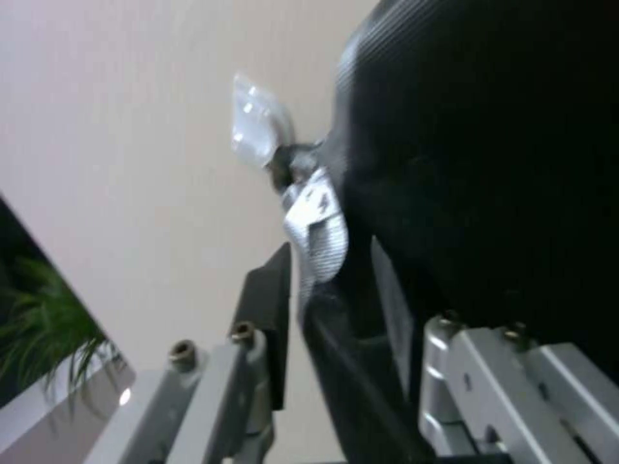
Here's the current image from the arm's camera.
what is distance of pixel <390, 109> to the camera
A rough figure will do. Answer in a sentence.
Relative to the camera, pixel <390, 109> sits at a depth of 100mm.
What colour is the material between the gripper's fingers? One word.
Black
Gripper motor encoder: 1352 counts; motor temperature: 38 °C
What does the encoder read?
1352 counts
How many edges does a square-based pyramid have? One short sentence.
A square-based pyramid has eight edges.
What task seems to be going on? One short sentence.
The gripper seems to be reaching for a dark item beside a pale surface, perhaps to grasp or hang it.
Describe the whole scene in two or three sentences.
A two-fingered gripper reaches in from the bottom of a tilted view, with a large black item filling the right side. A small silvery piece and a shiny, pale piece sit at the item's edge, against a pale, plain surface. Green leaves show at the lower left.
